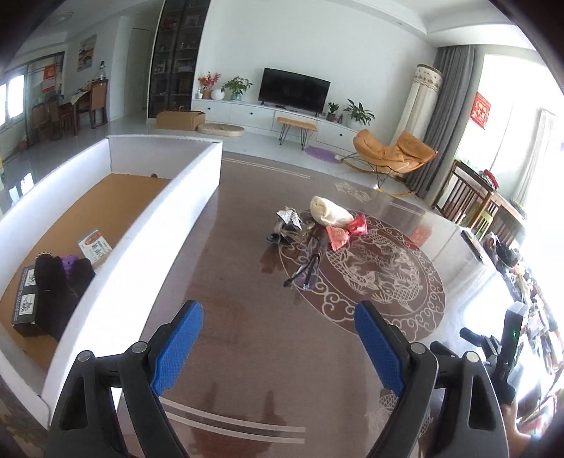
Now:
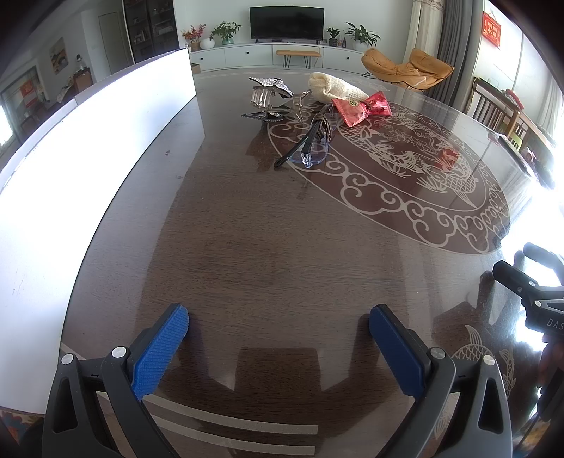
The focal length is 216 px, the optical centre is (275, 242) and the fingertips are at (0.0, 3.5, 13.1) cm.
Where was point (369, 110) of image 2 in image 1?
[351, 235]
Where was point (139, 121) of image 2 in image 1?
[185, 217]
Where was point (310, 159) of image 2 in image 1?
[308, 285]
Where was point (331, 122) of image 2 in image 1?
[321, 244]
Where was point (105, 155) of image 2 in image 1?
[165, 248]
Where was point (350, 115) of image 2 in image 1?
[336, 241]
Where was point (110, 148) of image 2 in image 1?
[168, 242]
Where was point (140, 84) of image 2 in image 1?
[191, 185]
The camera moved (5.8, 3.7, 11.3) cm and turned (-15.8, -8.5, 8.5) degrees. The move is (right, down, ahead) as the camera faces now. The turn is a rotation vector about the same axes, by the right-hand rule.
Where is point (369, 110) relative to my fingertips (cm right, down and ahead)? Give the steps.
In image 1: (351, 235)
Lens distortion: too large to triangulate
Depth by eye ≈ 22.8 cm
Right of the camera ≈ 12.5 cm
Down from the camera ≈ -17.6 cm
Offset = (right, down, depth) - fingertips = (12.5, -17.6, 22.8) - (0.0, 3.5, 13.1) = (12.5, -21.1, 9.7) cm
Would closing now pinch that exact spot? no
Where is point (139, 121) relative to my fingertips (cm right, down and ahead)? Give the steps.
In image 1: (185, 217)
Lens distortion: too large to triangulate
Depth by eye ≈ 18.5 cm
Right of the camera ≈ -15.9 cm
Down from the camera ≈ -14.1 cm
Offset = (right, down, depth) - fingertips = (-15.9, -14.1, 18.5) - (0.0, 3.5, 13.1) = (-15.9, -17.6, 5.4) cm
Would closing now pinch that exact spot? no
